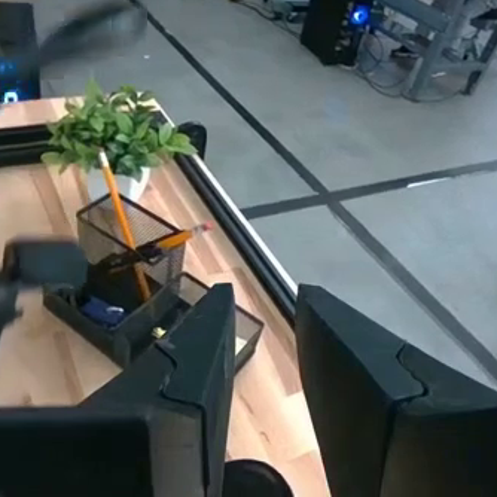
Input: Which way should the end effector shift to line up with the black organizer at (x=134, y=281), left or right?
Output: left
Input: How far in front of the end effector tip, along its axis, is the black organizer at (x=134, y=281) in metres?
Output: around 0.352 m
